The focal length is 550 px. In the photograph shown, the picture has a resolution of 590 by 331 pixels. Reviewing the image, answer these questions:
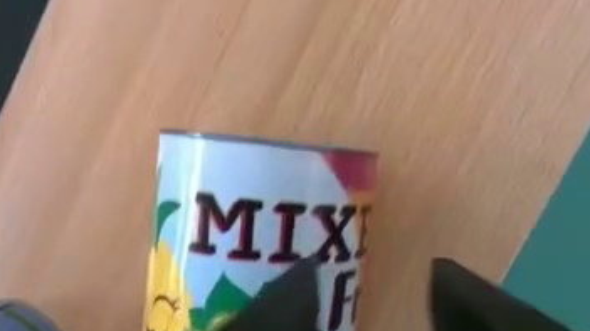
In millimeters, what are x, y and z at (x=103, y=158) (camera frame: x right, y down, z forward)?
(-72, -2, 210)

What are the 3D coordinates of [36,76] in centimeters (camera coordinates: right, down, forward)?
(-9.9, -3.4, 21.5)

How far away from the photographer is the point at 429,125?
0.594ft

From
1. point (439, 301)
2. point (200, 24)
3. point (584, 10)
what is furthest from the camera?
point (200, 24)

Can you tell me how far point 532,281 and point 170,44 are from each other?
23.8 centimetres

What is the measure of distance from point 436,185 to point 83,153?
0.433 feet

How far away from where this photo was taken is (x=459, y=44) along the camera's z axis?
7.02 inches

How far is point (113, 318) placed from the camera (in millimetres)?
210

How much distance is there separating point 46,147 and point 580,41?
0.639ft

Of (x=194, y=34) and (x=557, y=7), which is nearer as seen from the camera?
(x=557, y=7)

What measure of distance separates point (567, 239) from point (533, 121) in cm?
16.2

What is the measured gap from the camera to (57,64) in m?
0.213

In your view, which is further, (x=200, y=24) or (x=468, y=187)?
(x=200, y=24)

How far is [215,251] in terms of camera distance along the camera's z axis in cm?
13.2

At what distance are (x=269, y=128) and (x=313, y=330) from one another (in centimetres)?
11.5

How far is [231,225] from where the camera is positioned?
0.430 ft

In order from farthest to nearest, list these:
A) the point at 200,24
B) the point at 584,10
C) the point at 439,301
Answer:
the point at 200,24 > the point at 584,10 > the point at 439,301

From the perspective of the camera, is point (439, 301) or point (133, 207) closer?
point (439, 301)

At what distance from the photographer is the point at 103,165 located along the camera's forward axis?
21.0 centimetres

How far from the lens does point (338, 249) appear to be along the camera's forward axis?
0.454ft

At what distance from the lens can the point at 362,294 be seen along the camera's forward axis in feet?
0.614

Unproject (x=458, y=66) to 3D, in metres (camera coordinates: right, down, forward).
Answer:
(0.054, -0.033, 0.179)
